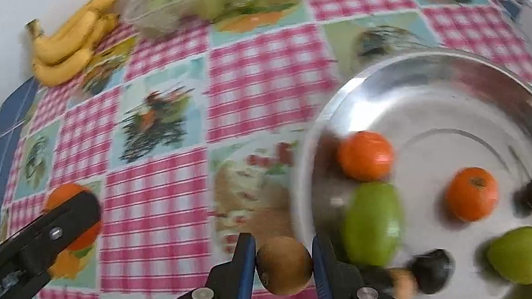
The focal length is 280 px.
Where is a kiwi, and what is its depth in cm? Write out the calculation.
Pixel: (282, 260)
Edge pixels: (284, 236), (284, 295)
Apparent size = 295 − 236 = 59 px
Real size ≈ 2.5 cm
Distance = focal length × real size / apparent size = 280 × 2.5 / 59 = 11.9 cm
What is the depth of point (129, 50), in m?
0.343
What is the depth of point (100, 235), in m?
0.227
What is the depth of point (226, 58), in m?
0.277
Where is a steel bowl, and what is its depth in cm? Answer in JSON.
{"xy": [449, 110], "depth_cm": 20.0}
